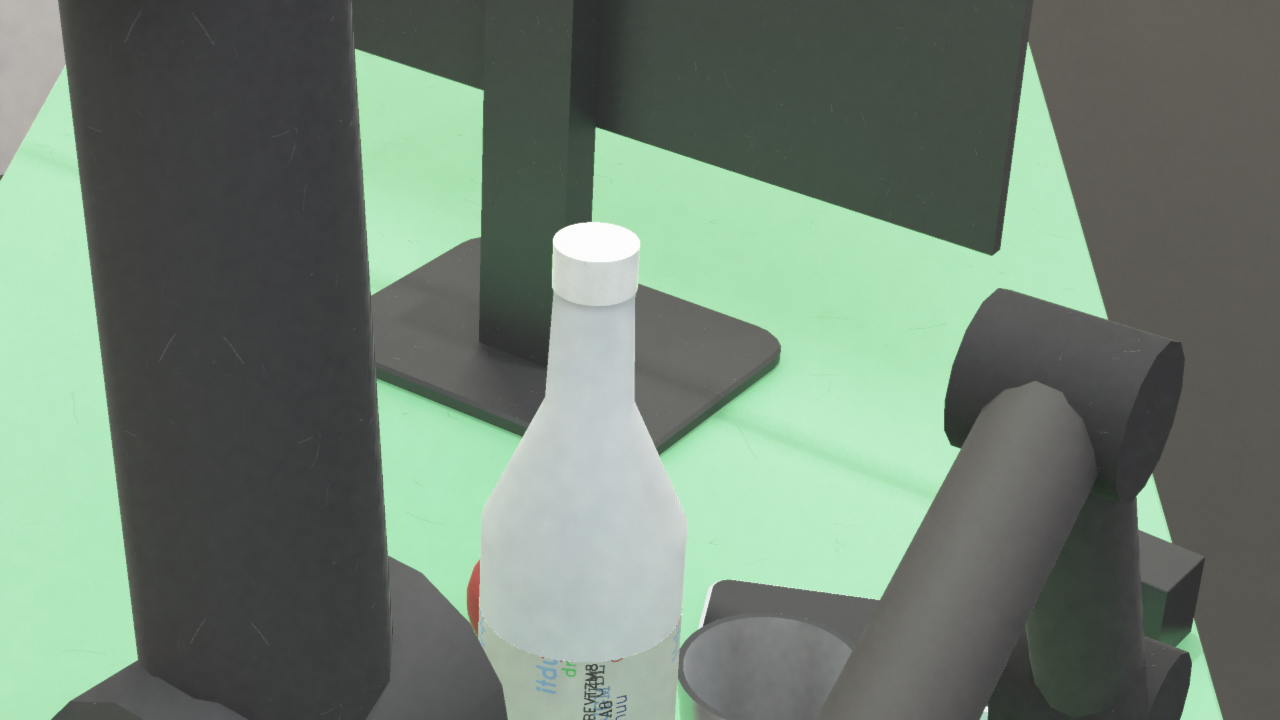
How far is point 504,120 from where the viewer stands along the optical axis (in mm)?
1325

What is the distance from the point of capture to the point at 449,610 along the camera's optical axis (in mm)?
797

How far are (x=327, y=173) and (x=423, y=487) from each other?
2.026ft

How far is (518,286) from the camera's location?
136.6 cm

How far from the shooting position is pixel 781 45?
48.79 inches

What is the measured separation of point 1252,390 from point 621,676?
2.40 metres

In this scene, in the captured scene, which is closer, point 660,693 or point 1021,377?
point 1021,377

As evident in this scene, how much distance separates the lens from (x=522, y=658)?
92.0cm

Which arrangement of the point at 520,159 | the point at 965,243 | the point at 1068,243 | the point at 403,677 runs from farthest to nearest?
1. the point at 1068,243
2. the point at 520,159
3. the point at 965,243
4. the point at 403,677

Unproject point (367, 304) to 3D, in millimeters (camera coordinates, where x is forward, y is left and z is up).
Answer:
(720, 78, 16)

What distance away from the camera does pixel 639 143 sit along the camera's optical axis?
1.66m

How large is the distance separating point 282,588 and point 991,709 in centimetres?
32.2

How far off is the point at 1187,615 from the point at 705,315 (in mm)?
361

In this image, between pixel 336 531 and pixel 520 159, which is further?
pixel 520 159

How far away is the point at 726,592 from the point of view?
1.20 meters

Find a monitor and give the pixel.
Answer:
[706, 94]

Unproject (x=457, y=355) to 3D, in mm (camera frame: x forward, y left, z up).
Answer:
(1385, 100, 2)

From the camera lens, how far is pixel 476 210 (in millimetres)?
1563
